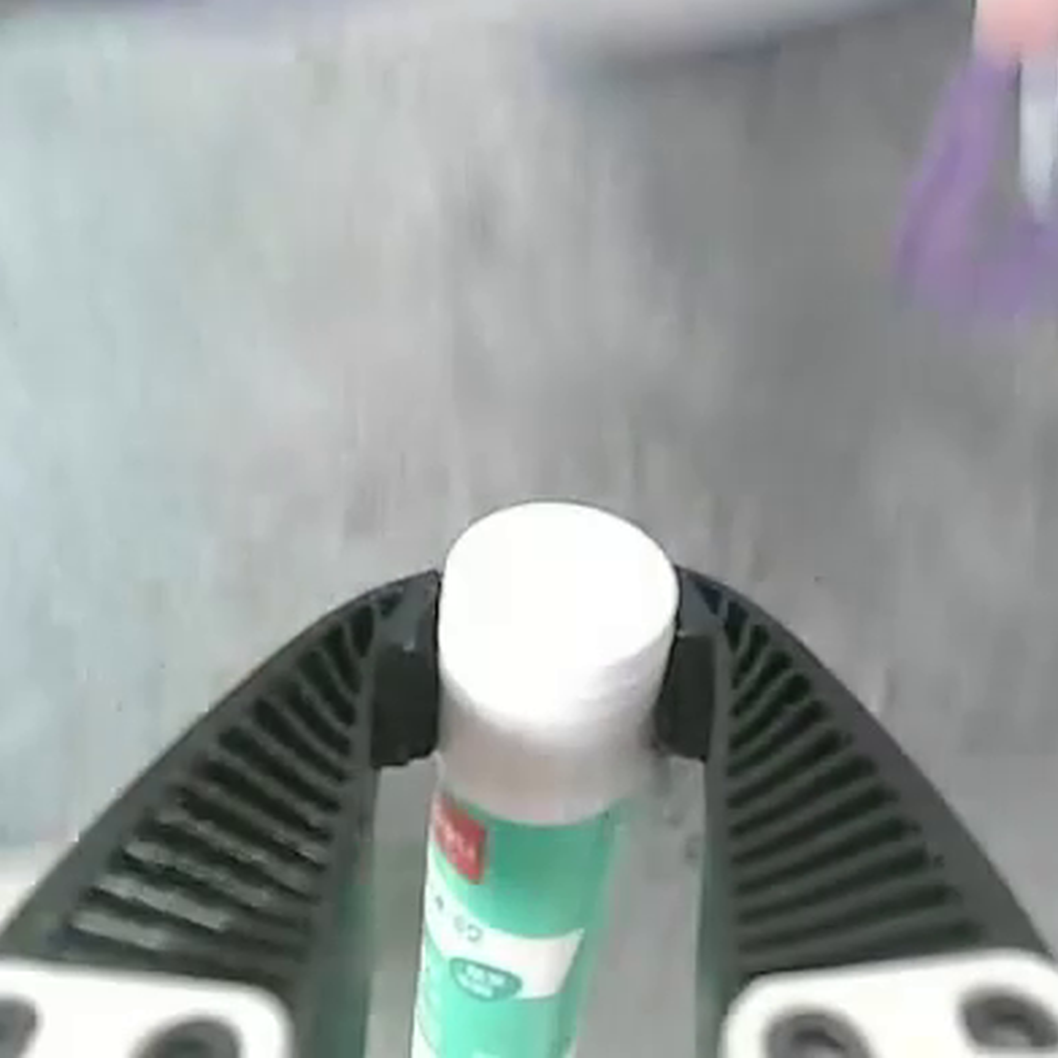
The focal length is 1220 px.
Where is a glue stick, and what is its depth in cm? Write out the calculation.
Location: (558, 596)
Edge pixels: (440, 777), (637, 789)
Size in the image = √((637 - 440)² + (789 - 777)²) = 197 px
Physical size ≈ 2.0 cm
Distance = focal length · physical size / size in the image = 1220 · 2.0 / 197 = 12.4 cm
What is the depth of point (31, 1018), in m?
0.07
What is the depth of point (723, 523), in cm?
29.0
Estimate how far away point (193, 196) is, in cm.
36.6
